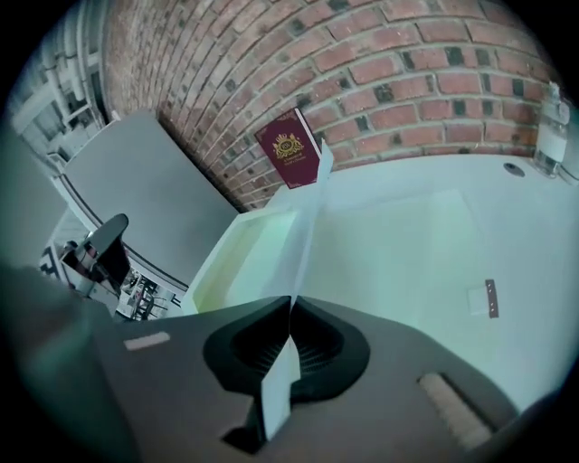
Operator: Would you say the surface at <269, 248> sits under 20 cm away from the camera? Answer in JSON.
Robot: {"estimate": false}
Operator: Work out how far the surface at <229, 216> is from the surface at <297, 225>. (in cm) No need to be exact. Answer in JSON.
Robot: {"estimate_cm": 55}
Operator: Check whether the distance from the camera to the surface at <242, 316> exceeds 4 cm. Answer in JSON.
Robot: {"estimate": true}
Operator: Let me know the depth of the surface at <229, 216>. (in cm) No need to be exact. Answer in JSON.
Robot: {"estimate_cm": 73}
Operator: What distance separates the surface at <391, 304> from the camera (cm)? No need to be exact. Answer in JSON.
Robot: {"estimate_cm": 14}
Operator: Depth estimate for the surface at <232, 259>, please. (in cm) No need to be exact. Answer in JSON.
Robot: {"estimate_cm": 37}
